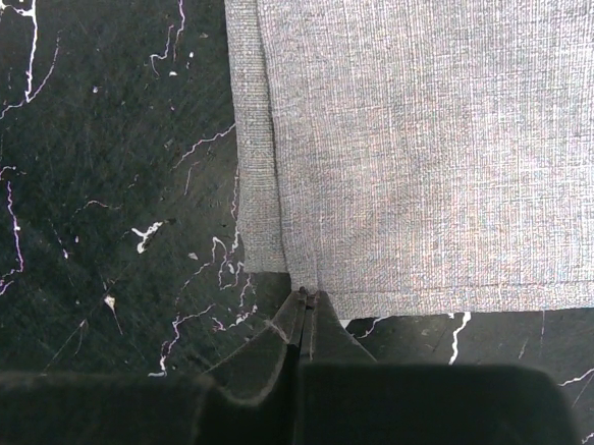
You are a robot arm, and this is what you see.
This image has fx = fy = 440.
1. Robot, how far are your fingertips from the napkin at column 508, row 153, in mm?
83
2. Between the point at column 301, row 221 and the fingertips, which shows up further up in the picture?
the point at column 301, row 221
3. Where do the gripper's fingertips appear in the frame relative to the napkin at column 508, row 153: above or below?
below
